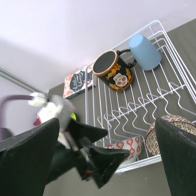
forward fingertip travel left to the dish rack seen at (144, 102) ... 241mm.
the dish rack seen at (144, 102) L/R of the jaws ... Right.
